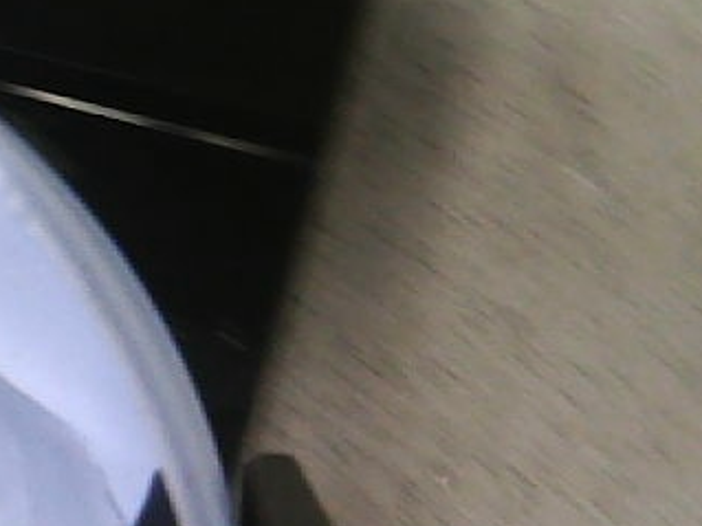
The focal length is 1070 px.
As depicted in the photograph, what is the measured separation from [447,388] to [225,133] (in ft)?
0.338

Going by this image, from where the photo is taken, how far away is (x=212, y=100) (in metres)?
0.336

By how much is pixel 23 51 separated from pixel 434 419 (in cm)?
17.7

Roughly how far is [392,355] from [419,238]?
0.036 meters

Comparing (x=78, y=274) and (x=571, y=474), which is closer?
(x=78, y=274)

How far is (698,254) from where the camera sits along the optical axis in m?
0.315

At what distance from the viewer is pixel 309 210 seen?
32.5 centimetres

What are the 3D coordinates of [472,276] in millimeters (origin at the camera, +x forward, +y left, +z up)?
(320, -35, -4)

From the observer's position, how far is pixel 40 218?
0.134 meters

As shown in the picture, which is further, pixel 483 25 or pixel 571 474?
pixel 483 25

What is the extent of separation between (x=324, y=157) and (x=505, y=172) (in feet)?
0.176

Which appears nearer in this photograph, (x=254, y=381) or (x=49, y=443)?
(x=49, y=443)

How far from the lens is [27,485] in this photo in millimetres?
144

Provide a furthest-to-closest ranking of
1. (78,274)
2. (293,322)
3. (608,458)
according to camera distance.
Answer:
1. (293,322)
2. (608,458)
3. (78,274)

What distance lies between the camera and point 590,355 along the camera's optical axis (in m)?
0.310

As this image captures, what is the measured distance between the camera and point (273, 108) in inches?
13.11

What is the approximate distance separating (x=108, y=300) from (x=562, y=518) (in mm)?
196

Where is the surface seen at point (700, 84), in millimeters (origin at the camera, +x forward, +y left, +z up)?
(327, -100, 52)

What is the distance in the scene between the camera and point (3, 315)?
0.140m

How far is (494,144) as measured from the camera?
0.328 m

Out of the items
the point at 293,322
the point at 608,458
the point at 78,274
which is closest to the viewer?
the point at 78,274

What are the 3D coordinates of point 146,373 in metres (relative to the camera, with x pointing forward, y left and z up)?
(0.129, 0.025, -0.013)

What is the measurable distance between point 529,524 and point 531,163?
0.103 meters
